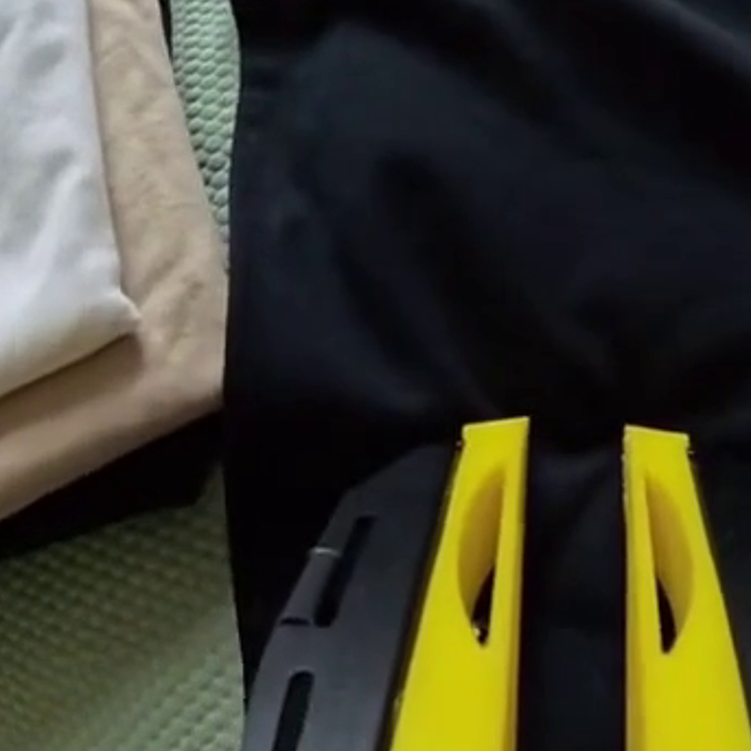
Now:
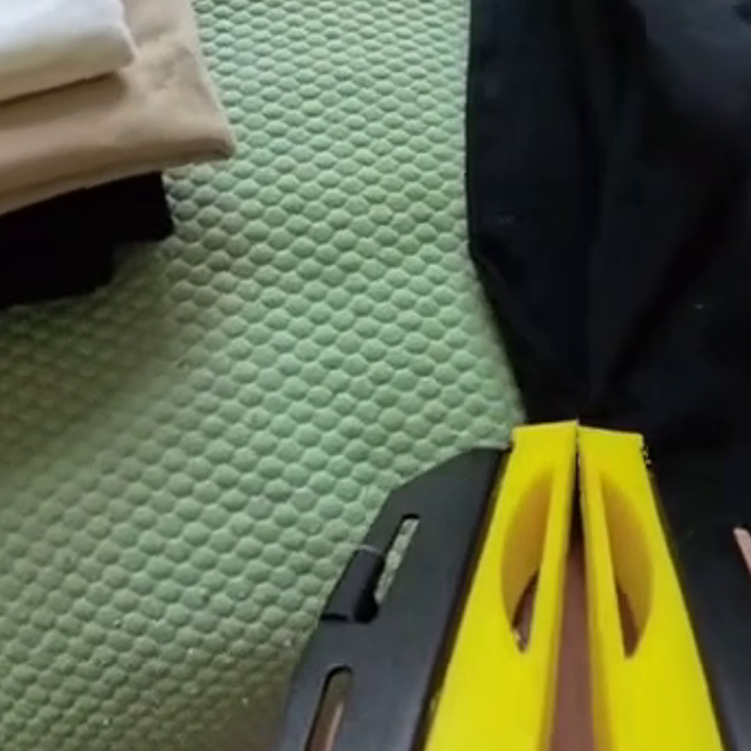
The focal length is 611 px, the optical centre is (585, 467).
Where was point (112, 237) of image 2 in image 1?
[190, 460]
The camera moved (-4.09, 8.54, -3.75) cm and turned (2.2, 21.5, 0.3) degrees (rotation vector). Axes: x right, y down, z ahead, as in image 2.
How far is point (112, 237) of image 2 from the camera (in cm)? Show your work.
In image 1: (190, 460)
Lens distortion: too large to triangulate
Estimated depth ≈ 16.8 cm
